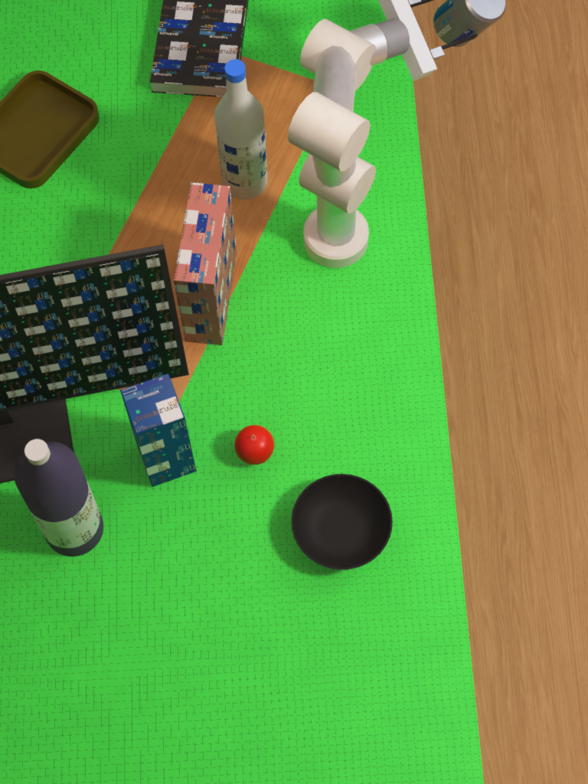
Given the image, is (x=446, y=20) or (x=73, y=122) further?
(x=73, y=122)

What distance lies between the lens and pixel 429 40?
11.377 feet

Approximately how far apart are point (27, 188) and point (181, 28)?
15.31 inches

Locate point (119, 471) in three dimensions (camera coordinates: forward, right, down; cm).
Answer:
(215.8, -26.3, 11.9)

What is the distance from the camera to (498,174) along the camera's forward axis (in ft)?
10.860

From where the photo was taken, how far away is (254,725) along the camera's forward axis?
199.9 centimetres

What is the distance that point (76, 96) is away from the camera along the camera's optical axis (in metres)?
2.421

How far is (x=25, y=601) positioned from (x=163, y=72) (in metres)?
0.926

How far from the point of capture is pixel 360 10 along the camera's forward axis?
2504mm

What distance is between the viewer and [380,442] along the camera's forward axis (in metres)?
2.171

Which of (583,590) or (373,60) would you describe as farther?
(583,590)

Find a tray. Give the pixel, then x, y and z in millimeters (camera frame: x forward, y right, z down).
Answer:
(42, 127), at (2410, -423, -445)

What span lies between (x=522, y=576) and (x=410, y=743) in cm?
98.5

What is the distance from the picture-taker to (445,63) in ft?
11.287

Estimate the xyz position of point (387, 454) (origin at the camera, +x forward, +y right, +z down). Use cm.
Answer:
(216.2, 14.1, 9.4)

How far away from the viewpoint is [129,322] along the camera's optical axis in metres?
1.949

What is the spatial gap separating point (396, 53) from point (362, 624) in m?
0.865

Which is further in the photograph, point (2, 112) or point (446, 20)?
point (2, 112)
